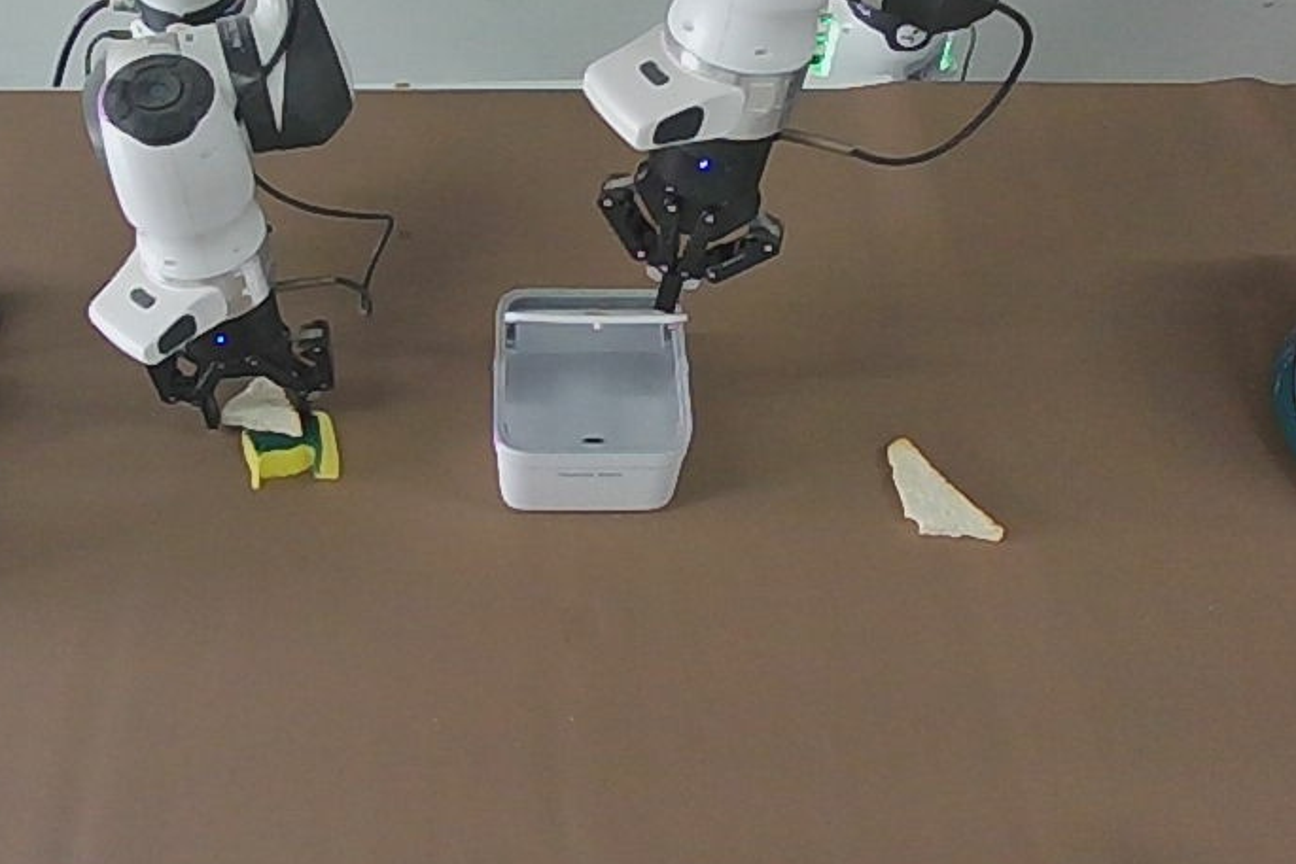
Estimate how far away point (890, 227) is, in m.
1.140
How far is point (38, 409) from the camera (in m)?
1.000
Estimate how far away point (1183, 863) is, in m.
0.807
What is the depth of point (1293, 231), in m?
1.147
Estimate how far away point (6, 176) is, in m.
1.159
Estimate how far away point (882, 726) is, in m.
0.859
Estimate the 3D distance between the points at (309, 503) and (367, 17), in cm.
119.9
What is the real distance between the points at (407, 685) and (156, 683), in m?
0.188
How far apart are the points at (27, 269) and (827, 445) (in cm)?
75.1
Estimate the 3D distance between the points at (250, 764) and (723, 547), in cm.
39.5
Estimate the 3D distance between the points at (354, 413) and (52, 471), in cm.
25.2
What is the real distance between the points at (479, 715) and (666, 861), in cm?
16.6
